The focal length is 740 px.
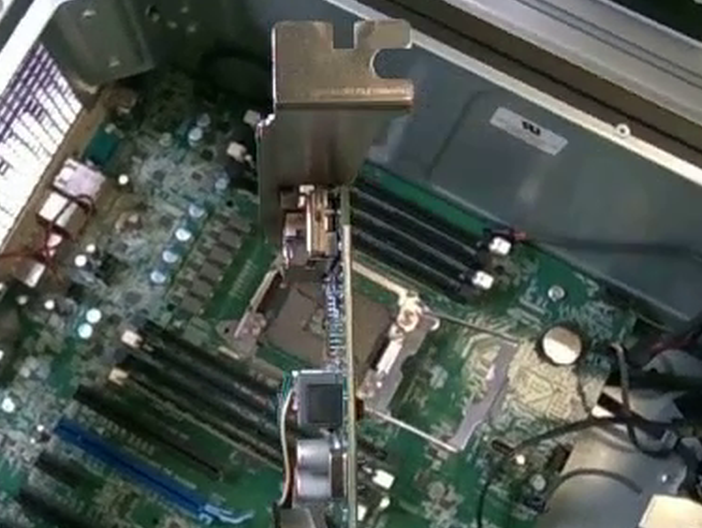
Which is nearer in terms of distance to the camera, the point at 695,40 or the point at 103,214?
the point at 103,214

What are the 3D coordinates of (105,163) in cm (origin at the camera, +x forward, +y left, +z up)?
(39.9, 13.6, 5.6)

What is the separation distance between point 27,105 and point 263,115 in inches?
5.27

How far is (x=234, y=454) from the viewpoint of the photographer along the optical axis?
37.6 centimetres

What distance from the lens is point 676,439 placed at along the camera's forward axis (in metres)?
0.411

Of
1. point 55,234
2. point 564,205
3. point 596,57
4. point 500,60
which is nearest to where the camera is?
point 500,60

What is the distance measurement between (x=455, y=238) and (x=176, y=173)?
157 mm

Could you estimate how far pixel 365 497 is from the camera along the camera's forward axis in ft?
1.209

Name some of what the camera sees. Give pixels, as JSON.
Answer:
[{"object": "gpu", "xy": [321, 339]}]

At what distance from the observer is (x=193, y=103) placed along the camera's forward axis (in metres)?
0.418

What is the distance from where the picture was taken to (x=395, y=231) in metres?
0.409

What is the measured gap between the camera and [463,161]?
0.366 meters

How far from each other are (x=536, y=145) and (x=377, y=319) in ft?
0.417

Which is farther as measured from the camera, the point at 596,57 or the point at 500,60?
the point at 596,57

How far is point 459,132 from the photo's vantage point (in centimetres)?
33.7

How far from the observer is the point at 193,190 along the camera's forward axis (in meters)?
0.407

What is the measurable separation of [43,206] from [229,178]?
3.96 inches

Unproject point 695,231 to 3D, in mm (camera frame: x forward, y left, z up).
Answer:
(312, -135, 12)
